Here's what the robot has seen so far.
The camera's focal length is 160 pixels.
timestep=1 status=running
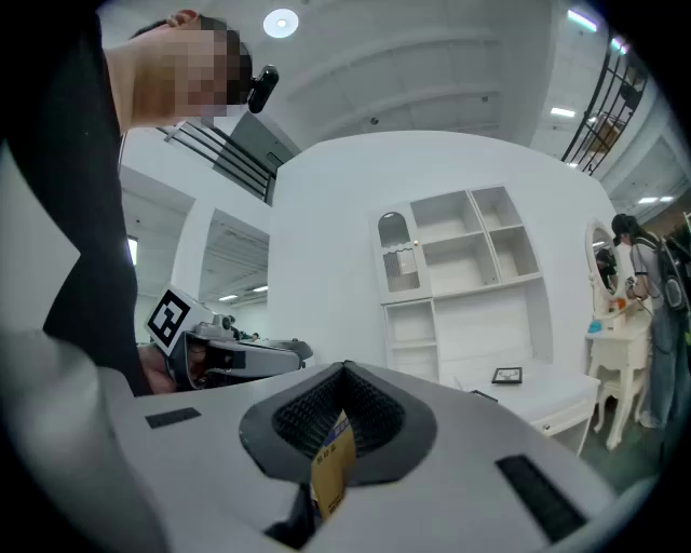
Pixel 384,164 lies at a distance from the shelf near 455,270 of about 1.23 m.
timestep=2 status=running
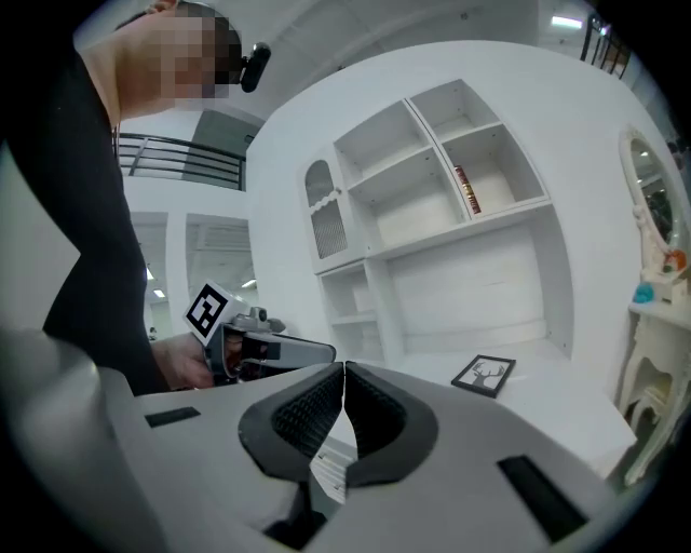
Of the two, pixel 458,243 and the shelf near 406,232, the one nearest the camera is pixel 458,243.
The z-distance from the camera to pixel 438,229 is 0.68 m.
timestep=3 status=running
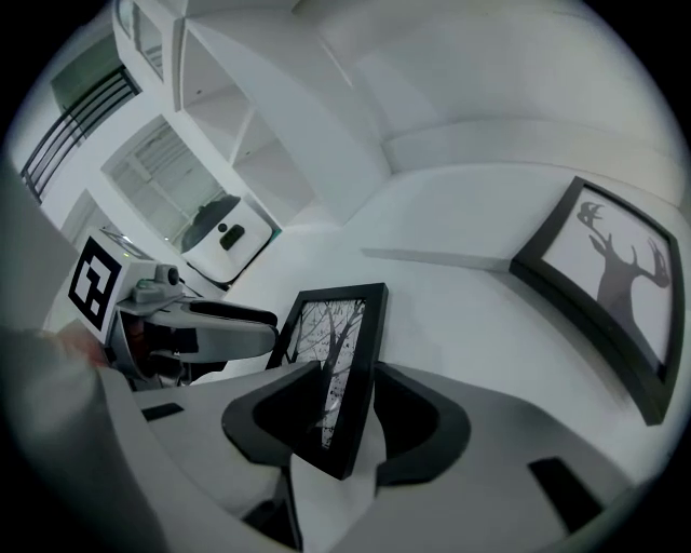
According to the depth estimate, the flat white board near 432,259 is 0.15 m from the camera.
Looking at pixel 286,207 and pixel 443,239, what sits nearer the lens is pixel 443,239.
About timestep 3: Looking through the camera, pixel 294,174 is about 0.46 m away.
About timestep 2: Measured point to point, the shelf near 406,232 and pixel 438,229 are 0.16 m apart.
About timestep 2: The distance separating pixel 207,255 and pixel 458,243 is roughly 3.61 m.
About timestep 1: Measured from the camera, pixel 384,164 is 1.42 m away.
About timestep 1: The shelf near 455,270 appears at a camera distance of 1.02 m.
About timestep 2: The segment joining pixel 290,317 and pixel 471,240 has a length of 1.44 m.
